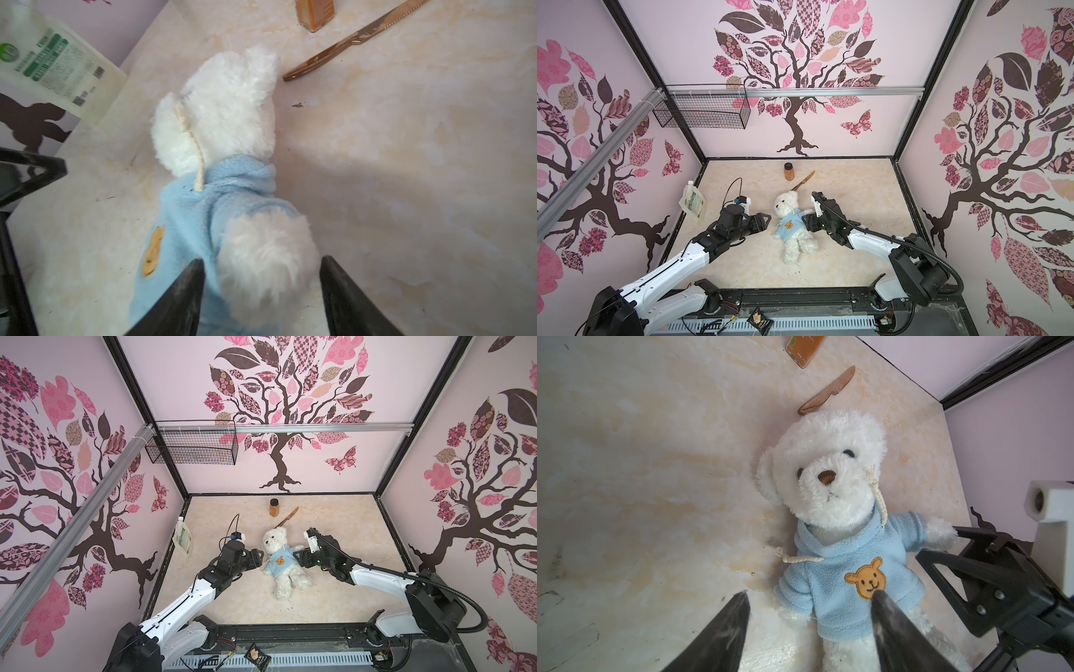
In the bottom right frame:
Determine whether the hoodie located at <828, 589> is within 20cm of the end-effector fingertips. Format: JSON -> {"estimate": true}
